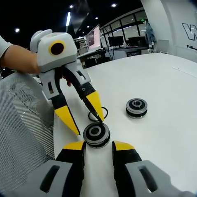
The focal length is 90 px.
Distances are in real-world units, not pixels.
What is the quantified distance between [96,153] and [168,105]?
0.173 m

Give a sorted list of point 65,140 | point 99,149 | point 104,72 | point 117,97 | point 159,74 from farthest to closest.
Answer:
point 104,72 → point 159,74 → point 117,97 → point 65,140 → point 99,149

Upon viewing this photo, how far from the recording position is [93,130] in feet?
0.417

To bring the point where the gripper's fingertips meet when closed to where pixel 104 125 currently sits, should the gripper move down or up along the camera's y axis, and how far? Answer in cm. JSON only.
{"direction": "up", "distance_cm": 2.2}

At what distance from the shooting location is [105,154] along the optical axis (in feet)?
0.351

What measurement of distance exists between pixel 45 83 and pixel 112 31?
481.0 centimetres

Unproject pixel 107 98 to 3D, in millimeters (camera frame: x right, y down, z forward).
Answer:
(24, -1, 226)

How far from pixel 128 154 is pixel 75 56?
17.6 cm

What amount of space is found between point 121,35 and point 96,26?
3714mm

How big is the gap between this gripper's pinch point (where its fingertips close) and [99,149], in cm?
1.6

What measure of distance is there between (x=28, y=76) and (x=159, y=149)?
413mm

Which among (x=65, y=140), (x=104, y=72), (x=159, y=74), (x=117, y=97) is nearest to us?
(x=65, y=140)

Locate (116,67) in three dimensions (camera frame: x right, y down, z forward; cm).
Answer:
(10.0, -17.9, 46.8)

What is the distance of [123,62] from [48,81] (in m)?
0.513

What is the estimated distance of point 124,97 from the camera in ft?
0.696

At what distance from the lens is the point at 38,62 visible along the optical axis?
11.4 cm

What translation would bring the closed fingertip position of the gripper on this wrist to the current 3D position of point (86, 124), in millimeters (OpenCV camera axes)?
(-24, -14, 43)

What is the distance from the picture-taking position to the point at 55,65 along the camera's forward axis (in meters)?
0.139

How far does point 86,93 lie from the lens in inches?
5.38

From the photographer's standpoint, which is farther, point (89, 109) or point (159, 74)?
point (159, 74)

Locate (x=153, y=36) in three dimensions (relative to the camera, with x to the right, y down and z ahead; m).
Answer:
(1.427, -1.592, 1.459)

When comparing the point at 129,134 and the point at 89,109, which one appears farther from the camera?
the point at 89,109

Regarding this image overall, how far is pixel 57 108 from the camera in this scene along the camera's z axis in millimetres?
119

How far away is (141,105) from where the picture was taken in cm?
14.4

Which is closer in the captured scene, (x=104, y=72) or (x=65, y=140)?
(x=65, y=140)

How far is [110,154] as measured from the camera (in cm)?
10.5

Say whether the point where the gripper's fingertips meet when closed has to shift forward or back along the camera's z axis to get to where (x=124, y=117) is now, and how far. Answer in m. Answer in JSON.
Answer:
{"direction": "forward", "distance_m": 0.035}
